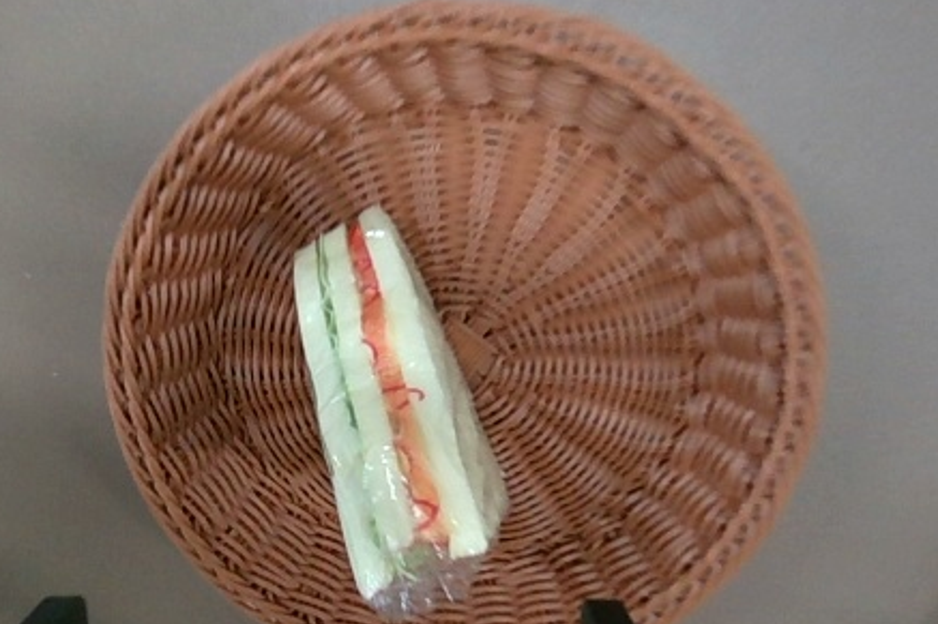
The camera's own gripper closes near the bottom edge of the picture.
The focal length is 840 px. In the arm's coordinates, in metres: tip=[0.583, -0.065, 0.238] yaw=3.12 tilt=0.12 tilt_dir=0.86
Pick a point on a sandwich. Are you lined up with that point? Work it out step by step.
Sandwich: at (393, 408)
Where the gripper would land: (399, 379)
Error right in the image ≈ -0.002 m
Error up in the image ≈ -0.009 m
Image right, in the arm's axes = (cos(yaw), sin(yaw)) = (cos(3.12), sin(3.12)) = (-1.000, 0.022)
Image up, in the arm's axes = (-sin(yaw), cos(yaw)) = (-0.022, -1.000)
Move = error right × image right + error up × image up = -0.002 × (-1.000, 0.022) + (-0.009) × (-0.022, -1.000) = (0.002, 0.009) m
New position = tip + move = (0.583, -0.065) + (0.002, 0.009) = (0.585, -0.056) m
Length of the move = √(0.002² + 0.009²) = 0.009 m
Lined up (within 0.02 m)? 0.009 < 0.02, so yes
